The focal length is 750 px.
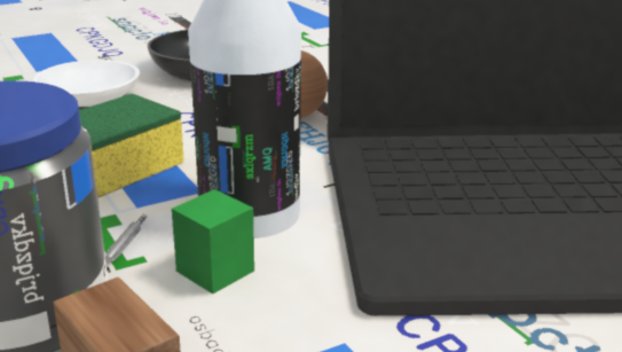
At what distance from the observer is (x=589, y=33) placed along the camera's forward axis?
53.7 cm

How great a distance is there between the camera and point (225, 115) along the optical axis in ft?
1.349

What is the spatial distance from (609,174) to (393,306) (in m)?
0.208

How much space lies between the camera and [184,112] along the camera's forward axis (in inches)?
24.72

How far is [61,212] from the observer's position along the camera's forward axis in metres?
0.321

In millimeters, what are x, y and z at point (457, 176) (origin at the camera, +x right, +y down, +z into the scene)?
(96, 0, 495)

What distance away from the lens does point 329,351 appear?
35.4cm

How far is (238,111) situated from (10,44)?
512mm

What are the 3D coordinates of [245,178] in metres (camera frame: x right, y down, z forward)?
(-0.038, 0.001, 0.427)

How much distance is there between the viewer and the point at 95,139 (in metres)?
0.474

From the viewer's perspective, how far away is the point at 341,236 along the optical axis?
44.9 centimetres

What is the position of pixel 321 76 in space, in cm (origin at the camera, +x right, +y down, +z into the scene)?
(0.8, -7.9, 59.3)

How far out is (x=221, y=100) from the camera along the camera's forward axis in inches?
16.06

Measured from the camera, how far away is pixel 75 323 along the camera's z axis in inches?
11.58
